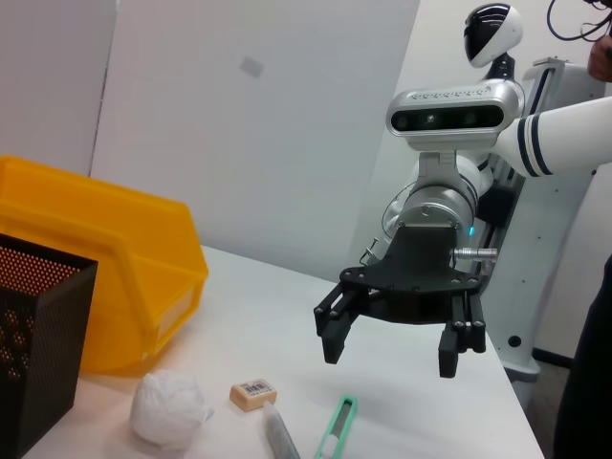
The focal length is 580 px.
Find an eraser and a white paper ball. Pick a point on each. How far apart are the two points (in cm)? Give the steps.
Eraser: at (253, 394), depth ~ 46.4 cm
White paper ball: at (170, 410), depth ~ 38.2 cm
Difference across the image ~ 4.9 cm
Depth difference = 46.4 - 38.2 = 8.2 cm
Straight-line distance = sqrt(difference across the image**2 + depth difference**2) = sqrt(4.9**2 + 8.2**2) = 9.6 cm
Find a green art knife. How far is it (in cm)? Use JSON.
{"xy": [335, 428], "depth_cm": 45.6}
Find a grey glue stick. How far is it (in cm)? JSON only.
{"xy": [279, 435], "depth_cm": 42.0}
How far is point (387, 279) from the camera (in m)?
0.39
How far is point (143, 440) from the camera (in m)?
0.40
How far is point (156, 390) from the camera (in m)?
0.39
